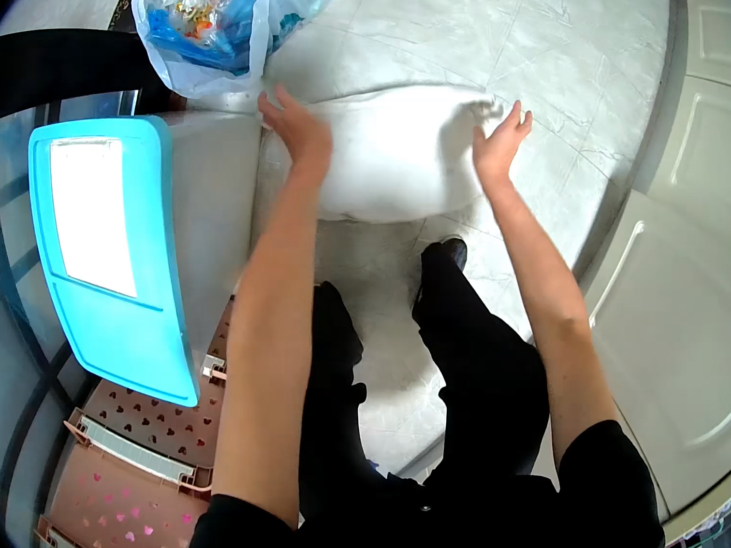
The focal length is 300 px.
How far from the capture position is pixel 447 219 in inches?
25.45

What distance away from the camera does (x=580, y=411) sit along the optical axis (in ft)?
0.662

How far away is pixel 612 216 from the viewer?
64.9 centimetres

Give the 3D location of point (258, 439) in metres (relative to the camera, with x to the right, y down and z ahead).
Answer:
(-0.080, 0.121, 0.182)

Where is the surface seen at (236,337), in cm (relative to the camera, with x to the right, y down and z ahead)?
(-11.5, 5.6, 24.2)

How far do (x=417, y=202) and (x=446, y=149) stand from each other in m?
0.128

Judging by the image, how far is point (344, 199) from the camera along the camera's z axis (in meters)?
0.589

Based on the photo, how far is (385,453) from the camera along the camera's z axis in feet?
4.007

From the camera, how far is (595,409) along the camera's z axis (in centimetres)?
19.4

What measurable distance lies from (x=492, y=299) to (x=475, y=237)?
0.678 ft

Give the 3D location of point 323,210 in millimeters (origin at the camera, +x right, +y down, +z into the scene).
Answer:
(-87, -132, 598)

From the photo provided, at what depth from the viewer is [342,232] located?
66.6 centimetres

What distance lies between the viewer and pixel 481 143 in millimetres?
388

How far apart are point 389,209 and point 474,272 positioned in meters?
0.287

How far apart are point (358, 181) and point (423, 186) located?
13.3cm

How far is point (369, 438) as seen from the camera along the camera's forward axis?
114.5 cm
